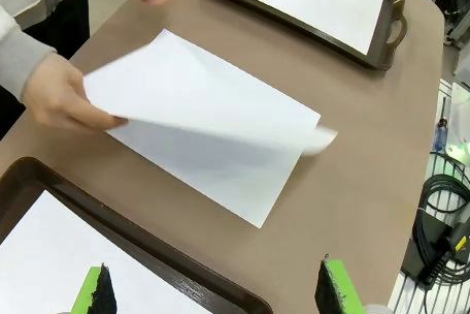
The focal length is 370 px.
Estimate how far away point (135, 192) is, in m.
0.483
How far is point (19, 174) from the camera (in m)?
0.456
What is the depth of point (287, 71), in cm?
59.3
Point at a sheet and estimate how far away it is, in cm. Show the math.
Location: (216, 127)
Edge pixels: (112, 62), (290, 172)
Apparent span = √((290 − 112)² + (172 − 62)²) = 209 px
True span ≈ 31.9 cm
Depth = focal length × true span / apparent span = 370 × 31.9 / 209 = 56.5 cm
